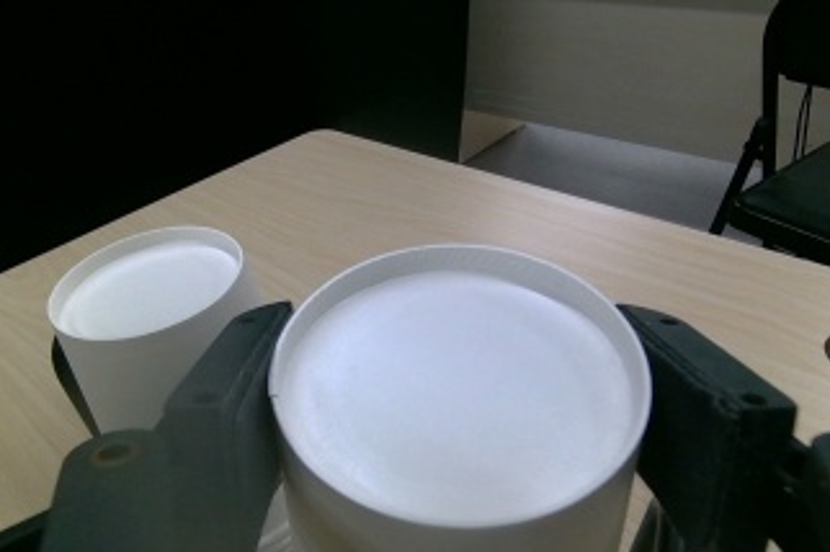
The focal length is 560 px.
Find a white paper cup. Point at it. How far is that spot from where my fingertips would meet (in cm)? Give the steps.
Where the fingertips would meet: pixel (445, 341), depth ≈ 11.2 cm
White paper cup: pixel (460, 393), depth ≈ 8.4 cm
Forward = object depth - fingertip depth = 8.4 - 11.2 = -2.8 cm
Right of the fingertips ≈ 0.0 cm
Down from the fingertips ≈ 0.6 cm
Distance = √(forward² + right² + down²) = √((-2.8)² + 0.0² + 0.6²) = 2.9 cm
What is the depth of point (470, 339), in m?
0.092
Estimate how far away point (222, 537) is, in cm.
7.2
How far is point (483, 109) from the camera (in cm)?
186.2
